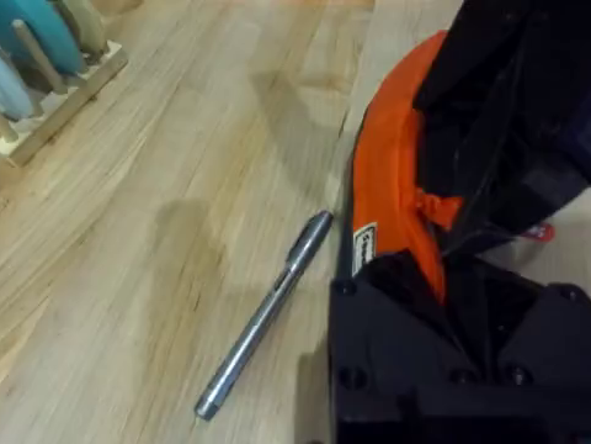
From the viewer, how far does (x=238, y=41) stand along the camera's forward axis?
400 mm

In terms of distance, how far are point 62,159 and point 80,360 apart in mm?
149

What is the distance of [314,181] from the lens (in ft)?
1.046

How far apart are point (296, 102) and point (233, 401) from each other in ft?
0.749

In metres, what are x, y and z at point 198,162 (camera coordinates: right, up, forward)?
(-0.069, 0.043, 0.327)

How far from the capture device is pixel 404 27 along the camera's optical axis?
1.368 ft

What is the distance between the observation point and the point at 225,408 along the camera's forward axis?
9.36 inches

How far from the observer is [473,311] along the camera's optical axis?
16.2 cm

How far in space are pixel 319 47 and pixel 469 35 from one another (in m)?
0.246

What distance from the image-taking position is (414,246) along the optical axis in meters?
0.186

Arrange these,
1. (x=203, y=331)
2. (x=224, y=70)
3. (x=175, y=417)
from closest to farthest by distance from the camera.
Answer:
(x=175, y=417)
(x=203, y=331)
(x=224, y=70)

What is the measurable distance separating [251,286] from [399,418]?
0.176 m

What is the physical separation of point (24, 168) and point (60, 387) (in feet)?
0.525

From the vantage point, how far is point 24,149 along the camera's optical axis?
0.318m

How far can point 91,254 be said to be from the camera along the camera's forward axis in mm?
286

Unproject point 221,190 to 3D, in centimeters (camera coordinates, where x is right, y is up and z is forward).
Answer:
(-5.1, 2.2, 31.4)

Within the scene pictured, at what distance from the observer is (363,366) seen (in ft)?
0.423

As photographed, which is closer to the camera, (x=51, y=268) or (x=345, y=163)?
(x=51, y=268)

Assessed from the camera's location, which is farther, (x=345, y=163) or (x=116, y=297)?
(x=345, y=163)

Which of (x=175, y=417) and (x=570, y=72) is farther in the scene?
(x=175, y=417)

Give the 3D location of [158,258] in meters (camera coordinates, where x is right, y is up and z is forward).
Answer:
(-0.085, -0.023, 0.285)

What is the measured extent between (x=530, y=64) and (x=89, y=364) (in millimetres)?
252

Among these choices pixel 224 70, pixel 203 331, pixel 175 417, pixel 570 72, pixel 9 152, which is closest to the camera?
pixel 570 72
